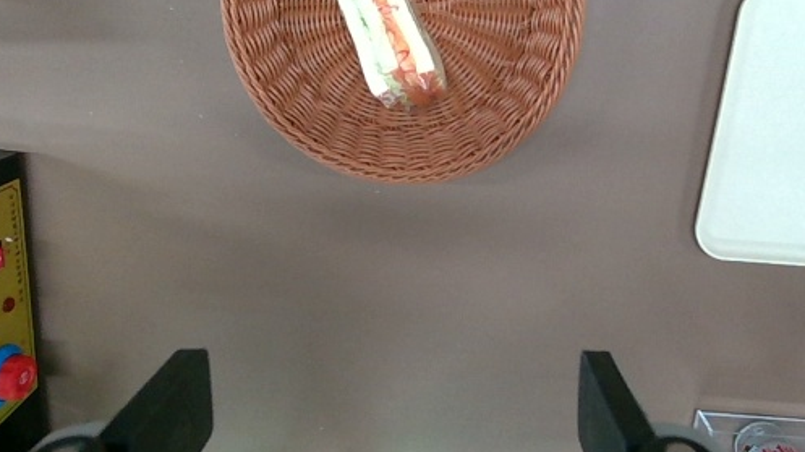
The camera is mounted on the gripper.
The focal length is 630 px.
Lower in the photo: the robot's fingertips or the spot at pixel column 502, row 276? The robot's fingertips are lower in the photo.
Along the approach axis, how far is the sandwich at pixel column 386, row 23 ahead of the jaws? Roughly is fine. The sandwich at pixel column 386, row 23: 33 centimeters.
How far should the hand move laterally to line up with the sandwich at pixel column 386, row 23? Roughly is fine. 3 centimeters to the left, approximately.
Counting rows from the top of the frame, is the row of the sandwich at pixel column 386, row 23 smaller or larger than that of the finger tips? The row number is smaller for the sandwich at pixel column 386, row 23.
